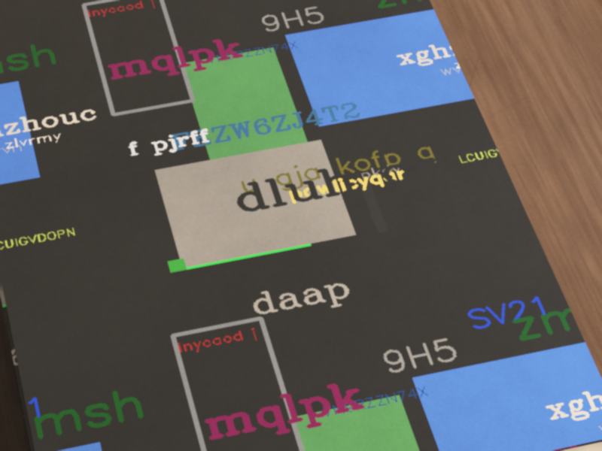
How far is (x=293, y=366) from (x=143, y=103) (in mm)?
112

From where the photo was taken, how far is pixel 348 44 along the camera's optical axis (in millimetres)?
598

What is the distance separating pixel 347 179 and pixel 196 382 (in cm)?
8.6

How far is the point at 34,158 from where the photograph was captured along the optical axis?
56.5 centimetres

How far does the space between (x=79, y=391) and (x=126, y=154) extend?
8.9 cm

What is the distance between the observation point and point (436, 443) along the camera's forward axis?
1.625ft

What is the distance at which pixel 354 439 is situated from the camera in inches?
19.54

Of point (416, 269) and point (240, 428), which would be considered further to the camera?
point (416, 269)

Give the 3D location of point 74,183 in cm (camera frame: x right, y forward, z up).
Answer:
(-6.7, 55.8, 1.2)

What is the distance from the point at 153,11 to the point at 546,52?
0.136 m

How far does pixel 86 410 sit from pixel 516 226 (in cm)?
13.6

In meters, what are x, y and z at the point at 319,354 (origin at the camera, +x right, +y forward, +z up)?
(0.005, 0.515, -0.035)

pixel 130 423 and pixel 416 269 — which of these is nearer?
pixel 130 423

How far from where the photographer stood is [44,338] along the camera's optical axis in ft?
1.703

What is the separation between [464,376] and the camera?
0.510 meters

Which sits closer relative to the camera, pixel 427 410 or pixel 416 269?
pixel 427 410

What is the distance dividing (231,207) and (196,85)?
0.053m

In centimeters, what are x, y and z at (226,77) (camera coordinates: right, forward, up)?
(-2.3, 58.8, 4.6)

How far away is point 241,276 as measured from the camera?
1.752 ft

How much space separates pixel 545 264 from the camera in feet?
1.762

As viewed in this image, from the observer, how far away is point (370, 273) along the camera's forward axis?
0.535 m
